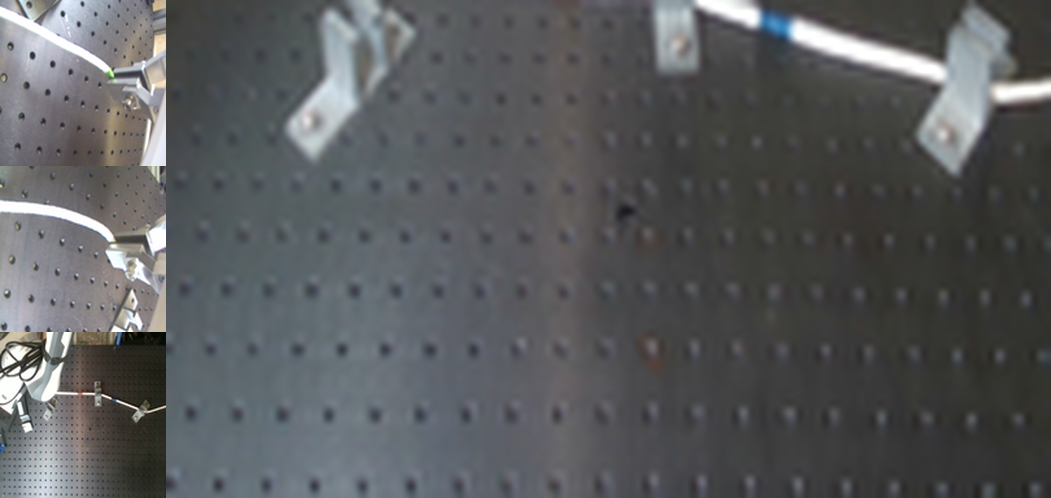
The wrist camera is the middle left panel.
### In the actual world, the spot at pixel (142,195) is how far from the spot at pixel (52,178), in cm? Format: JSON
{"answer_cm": 17.3}

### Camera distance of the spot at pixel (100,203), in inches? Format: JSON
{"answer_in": 7.4}

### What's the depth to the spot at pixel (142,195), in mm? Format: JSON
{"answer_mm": 250}

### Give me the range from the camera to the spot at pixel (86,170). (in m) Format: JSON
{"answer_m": 0.175}

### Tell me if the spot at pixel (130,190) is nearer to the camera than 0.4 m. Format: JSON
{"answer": true}

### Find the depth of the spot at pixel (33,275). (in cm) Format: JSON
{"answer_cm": 13.7}

